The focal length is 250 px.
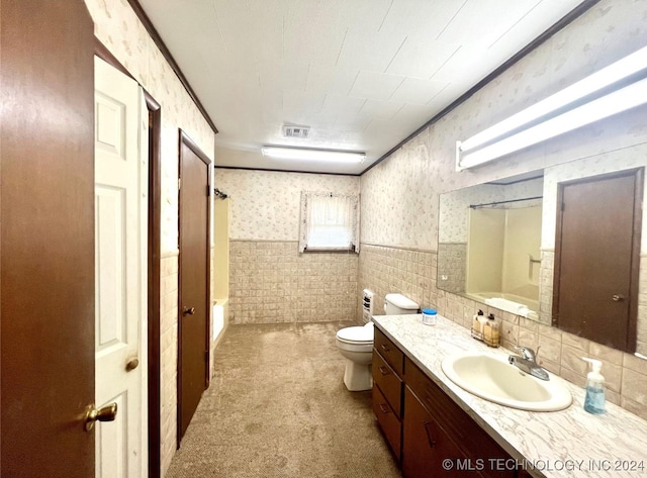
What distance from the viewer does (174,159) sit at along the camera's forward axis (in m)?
1.55

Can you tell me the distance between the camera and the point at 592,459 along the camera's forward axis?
0.71 m

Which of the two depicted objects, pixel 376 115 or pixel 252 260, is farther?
pixel 252 260

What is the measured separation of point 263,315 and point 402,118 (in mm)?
3195

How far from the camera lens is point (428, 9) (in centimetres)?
108

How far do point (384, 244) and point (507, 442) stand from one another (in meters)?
2.39

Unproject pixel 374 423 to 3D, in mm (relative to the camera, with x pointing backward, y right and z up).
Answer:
(-1888, 380, -1378)

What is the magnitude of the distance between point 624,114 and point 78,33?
5.72ft

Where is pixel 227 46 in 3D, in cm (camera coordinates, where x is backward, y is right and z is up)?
(-134, -50, 101)

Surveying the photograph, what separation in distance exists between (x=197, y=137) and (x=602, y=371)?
8.61ft

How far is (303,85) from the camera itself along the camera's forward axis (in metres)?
1.67

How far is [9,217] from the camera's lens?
41 cm

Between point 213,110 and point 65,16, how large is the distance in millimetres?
1593

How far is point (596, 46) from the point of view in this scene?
101 cm

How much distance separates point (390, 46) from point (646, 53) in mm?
930

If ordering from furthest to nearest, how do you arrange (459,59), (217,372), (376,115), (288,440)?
(217,372), (376,115), (288,440), (459,59)

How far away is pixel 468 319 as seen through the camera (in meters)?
1.69

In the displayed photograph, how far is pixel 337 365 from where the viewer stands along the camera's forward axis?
8.81 feet

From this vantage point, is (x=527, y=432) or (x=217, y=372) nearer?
(x=527, y=432)

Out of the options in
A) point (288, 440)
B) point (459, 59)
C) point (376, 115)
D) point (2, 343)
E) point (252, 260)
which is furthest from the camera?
point (252, 260)

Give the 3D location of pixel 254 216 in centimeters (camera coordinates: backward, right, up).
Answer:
(-380, -104, 33)

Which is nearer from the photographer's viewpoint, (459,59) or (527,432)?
(527,432)

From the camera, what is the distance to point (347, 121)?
86.2 inches
